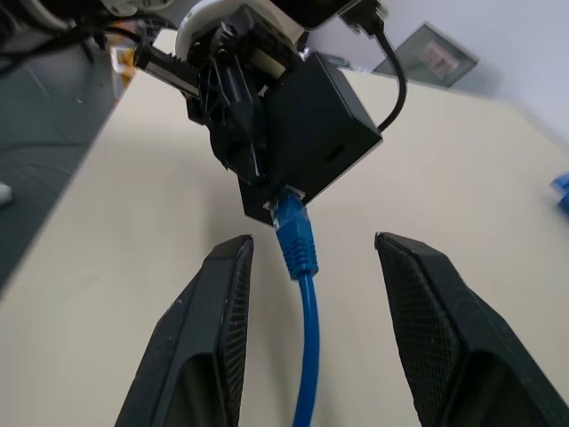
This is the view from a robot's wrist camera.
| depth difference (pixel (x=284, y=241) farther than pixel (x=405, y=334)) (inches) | 2.2 |
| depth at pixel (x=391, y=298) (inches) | 3.6 |
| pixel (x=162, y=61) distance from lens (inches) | 7.1 |
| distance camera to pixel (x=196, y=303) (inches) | 2.7 |
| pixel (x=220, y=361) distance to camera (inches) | 2.4 |
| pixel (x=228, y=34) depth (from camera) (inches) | 6.5 |
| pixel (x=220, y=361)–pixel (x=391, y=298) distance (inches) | 2.0 |
